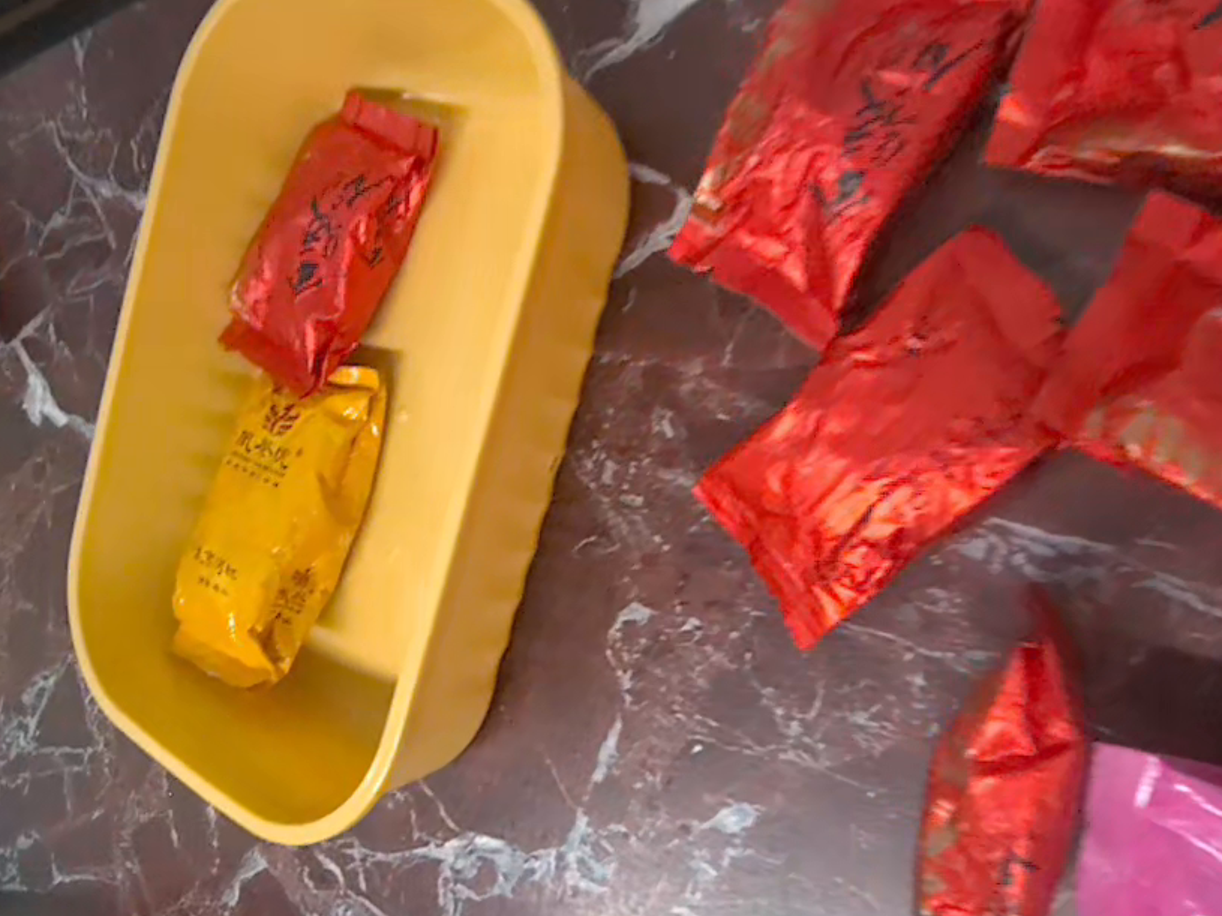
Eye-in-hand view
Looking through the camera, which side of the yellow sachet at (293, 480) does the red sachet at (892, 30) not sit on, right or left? left
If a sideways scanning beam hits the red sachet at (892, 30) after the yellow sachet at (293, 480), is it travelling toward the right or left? right
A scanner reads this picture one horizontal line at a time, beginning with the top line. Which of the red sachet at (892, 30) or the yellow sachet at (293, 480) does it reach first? the red sachet
